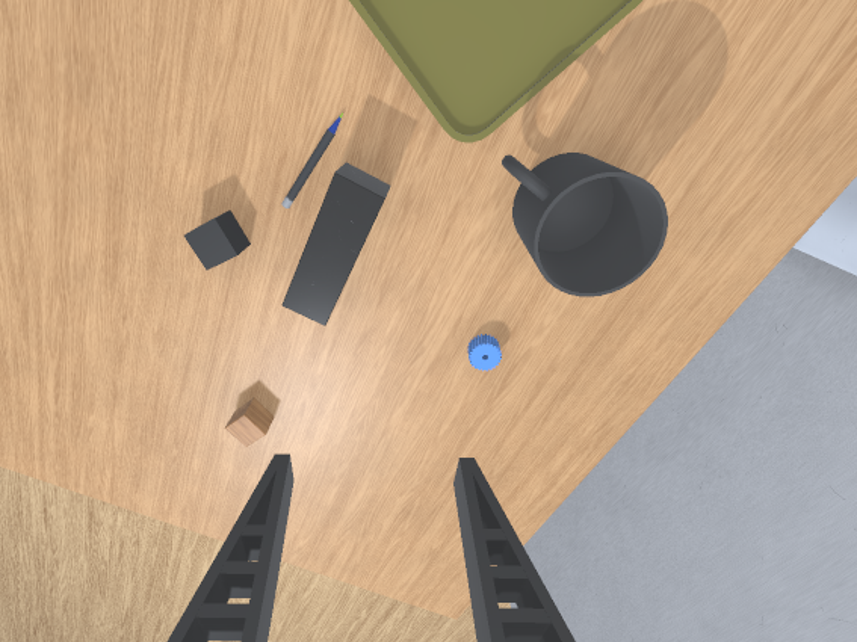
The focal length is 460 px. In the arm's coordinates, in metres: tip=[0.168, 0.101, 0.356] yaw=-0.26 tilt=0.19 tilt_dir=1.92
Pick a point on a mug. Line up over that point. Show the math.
Mug: pixel (587, 222)
Where the gripper would land: (413, 214)
Error right in the picture ≈ 0.161 m
Error up in the picture ≈ 0.000 m
Picture right, in the arm's axes = (cos(yaw), sin(yaw)) = (cos(-0.26), sin(-0.26)) = (0.966, -0.257)
Picture up, in the arm's axes = (-sin(yaw), cos(yaw)) = (0.257, 0.966)
Move = error right · picture right + error up · picture up = 0.161 · (0.966, -0.257) + 0.000 · (0.257, 0.966) = (0.156, -0.041) m
Goal = tip + move = (0.168, 0.101) + (0.156, -0.041) = (0.324, 0.060) m
Distance to move = √(0.156² + (-0.041)²) = 0.161 m
Lined up before the move (within 0.02 m)? 0.161 ≥ 0.02, so no
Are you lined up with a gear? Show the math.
Gear: pixel (484, 352)
Where the gripper would land: (413, 214)
Error right in the picture ≈ 0.084 m
Error up in the picture ≈ -0.135 m
Picture right, in the arm's axes = (cos(yaw), sin(yaw)) = (cos(-0.26), sin(-0.26)) = (0.966, -0.257)
Picture up, in the arm's axes = (-sin(yaw), cos(yaw)) = (0.257, 0.966)
Move = error right · picture right + error up · picture up = 0.084 · (0.966, -0.257) + (-0.135) · (0.257, 0.966) = (0.046, -0.152) m
Goal = tip + move = (0.168, 0.101) + (0.046, -0.152) = (0.214, -0.051) m
Distance to move = √(0.046² + (-0.152)²) = 0.159 m
Lined up (within 0.02 m)? 0.159 ≥ 0.02, so no
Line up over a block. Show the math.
Block: pixel (334, 242)
Where the gripper would land: (413, 214)
Error right in the picture ≈ -0.067 m
Error up in the picture ≈ -0.014 m
Picture right, in the arm's axes = (cos(yaw), sin(yaw)) = (cos(-0.26), sin(-0.26)) = (0.966, -0.257)
Picture up, in the arm's axes = (-sin(yaw), cos(yaw)) = (0.257, 0.966)
Move = error right · picture right + error up · picture up = -0.067 · (0.966, -0.257) + (-0.014) · (0.257, 0.966) = (-0.068, 0.004) m
Goal = tip + move = (0.168, 0.101) + (-0.068, 0.004) = (0.100, 0.105) m
Distance to move = √((-0.068)² + 0.004²) = 0.068 m
Lined up before the move (within 0.02 m)? 0.068 ≥ 0.02, so no
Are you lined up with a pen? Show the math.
Pen: pixel (312, 163)
Where the gripper would land: (413, 214)
Error right in the picture ≈ -0.096 m
Error up in the picture ≈ 0.043 m
Picture right, in the arm's axes = (cos(yaw), sin(yaw)) = (cos(-0.26), sin(-0.26)) = (0.966, -0.257)
Picture up, in the arm's axes = (-sin(yaw), cos(yaw)) = (0.257, 0.966)
Move = error right · picture right + error up · picture up = -0.096 · (0.966, -0.257) + 0.043 · (0.257, 0.966) = (-0.082, 0.066) m
Goal = tip + move = (0.168, 0.101) + (-0.082, 0.066) = (0.086, 0.167) m
Distance to move = √((-0.082)² + 0.066²) = 0.105 m
Lined up (within 0.02 m)? 0.105 ≥ 0.02, so no
